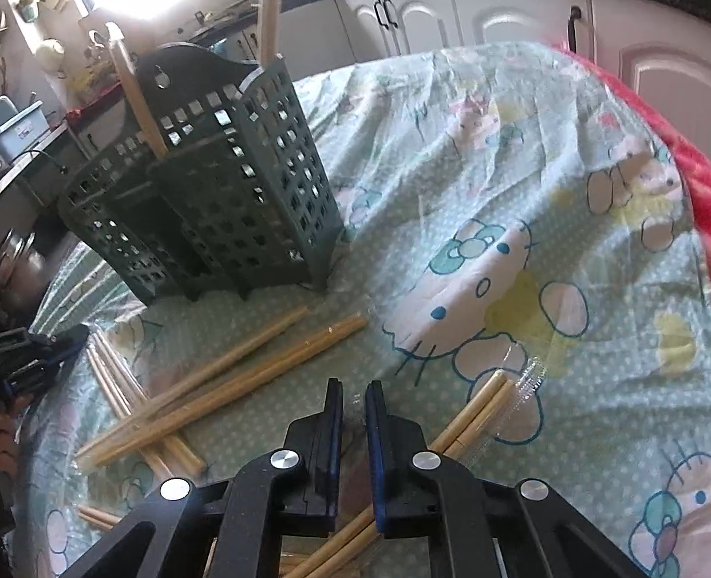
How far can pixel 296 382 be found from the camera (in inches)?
6.72

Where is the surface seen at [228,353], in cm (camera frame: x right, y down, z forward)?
(-7.2, 3.6, 18.9)

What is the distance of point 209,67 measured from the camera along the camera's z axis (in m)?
0.172

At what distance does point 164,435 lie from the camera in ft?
0.539

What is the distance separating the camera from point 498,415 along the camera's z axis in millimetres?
132

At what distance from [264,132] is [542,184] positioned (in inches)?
7.05

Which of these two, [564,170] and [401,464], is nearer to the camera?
[401,464]

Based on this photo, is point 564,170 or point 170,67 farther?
point 564,170

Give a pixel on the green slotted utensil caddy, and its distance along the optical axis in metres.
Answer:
[220, 187], 0.158 metres

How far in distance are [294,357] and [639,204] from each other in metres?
0.235

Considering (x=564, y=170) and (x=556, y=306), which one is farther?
(x=564, y=170)

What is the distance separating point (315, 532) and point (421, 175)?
0.765 feet

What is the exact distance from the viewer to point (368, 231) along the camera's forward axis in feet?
0.718

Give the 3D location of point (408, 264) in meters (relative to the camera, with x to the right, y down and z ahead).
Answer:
(0.030, -0.014, 0.199)

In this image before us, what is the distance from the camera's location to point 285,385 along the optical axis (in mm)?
172

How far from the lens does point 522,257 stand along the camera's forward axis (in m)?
0.169

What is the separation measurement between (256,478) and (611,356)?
0.505ft

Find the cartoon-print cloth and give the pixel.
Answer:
[557,204]

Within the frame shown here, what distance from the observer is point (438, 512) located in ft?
0.199
